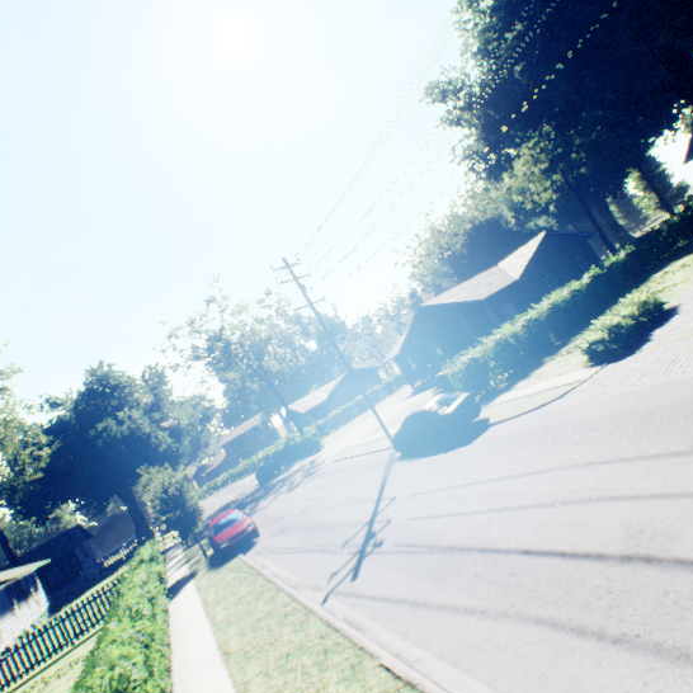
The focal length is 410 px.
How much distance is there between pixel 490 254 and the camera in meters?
64.9

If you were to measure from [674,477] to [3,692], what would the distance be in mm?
28044

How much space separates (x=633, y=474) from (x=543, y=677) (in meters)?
4.13

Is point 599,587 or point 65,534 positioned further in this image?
point 65,534

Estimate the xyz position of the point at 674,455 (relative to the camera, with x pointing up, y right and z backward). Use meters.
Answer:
(-1.84, 5.59, -7.17)

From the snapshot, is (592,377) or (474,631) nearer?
(474,631)

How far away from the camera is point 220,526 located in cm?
1979

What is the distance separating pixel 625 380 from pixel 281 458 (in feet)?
151

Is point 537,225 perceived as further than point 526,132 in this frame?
Yes

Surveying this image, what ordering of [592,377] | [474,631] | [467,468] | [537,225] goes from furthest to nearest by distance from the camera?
[537,225]
[592,377]
[467,468]
[474,631]

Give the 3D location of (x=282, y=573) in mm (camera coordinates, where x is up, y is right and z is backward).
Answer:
(-7035, -2013, -12821)

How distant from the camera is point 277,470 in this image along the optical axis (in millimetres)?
44095

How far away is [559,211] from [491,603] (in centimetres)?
7579

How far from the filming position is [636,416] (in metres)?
9.29

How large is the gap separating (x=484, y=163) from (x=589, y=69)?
69.0ft

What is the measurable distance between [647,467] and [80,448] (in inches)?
2702

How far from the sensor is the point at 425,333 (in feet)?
113

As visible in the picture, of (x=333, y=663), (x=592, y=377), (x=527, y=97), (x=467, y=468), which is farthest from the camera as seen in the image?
(x=527, y=97)

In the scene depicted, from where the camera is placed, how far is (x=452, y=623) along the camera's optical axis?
6304 mm

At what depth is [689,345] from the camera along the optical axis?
37.6 ft

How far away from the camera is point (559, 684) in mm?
4486

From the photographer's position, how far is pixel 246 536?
18599 millimetres

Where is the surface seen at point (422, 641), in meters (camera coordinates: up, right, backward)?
(-4.44, 1.13, -6.31)
